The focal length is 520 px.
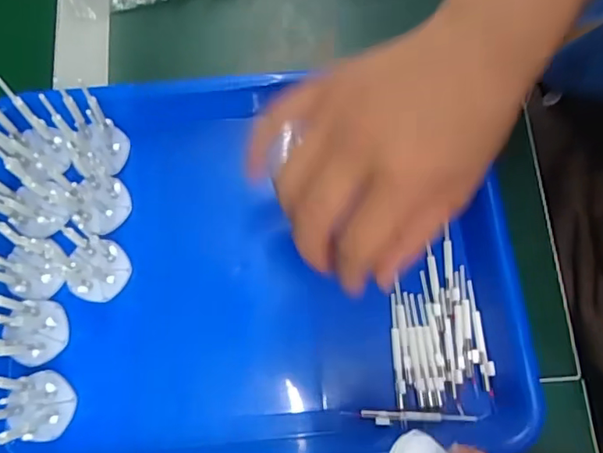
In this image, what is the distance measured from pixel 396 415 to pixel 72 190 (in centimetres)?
24.2

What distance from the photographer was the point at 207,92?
0.34m

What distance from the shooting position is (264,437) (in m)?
0.31

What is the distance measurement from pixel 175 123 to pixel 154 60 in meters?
0.07

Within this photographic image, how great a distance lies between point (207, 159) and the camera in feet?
1.18

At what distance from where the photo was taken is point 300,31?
1.282 ft

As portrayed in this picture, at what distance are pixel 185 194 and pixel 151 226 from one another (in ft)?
0.10

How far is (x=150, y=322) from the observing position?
0.34 meters

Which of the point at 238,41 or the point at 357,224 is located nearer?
the point at 357,224

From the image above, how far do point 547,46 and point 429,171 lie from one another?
9.0 cm

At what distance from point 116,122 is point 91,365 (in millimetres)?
159

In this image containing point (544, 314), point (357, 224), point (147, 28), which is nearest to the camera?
point (357, 224)

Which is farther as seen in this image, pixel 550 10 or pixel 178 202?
pixel 178 202

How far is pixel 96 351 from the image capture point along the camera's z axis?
31.8 centimetres

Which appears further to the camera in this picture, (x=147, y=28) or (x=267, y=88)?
(x=147, y=28)

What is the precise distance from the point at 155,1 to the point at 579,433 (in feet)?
1.37

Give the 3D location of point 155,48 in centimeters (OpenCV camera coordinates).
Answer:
(-11.0, -13.3, 38.7)

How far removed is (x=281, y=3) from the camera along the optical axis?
402 millimetres

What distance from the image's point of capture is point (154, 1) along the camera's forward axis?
389mm

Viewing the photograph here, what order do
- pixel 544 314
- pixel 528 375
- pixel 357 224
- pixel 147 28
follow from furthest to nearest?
pixel 147 28 → pixel 544 314 → pixel 528 375 → pixel 357 224

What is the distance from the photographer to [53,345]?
306mm

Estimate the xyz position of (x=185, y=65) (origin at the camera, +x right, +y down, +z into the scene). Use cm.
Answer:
(-8.8, -12.1, 39.1)

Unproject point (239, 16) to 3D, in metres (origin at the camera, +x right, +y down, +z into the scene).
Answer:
(-0.047, -0.158, 0.394)
